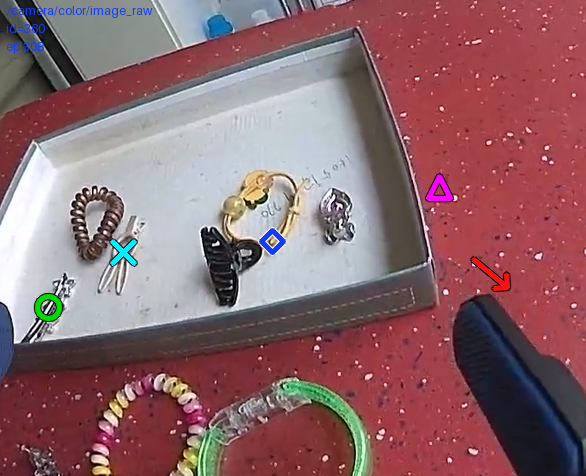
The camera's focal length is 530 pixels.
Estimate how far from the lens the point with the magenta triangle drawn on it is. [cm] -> 28.7
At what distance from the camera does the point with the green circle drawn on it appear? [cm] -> 31.1
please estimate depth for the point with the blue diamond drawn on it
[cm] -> 29.2
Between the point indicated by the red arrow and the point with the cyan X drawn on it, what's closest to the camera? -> point indicated by the red arrow
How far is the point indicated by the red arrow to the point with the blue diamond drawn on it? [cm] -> 12.9
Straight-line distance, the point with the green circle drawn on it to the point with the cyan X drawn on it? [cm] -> 6.2
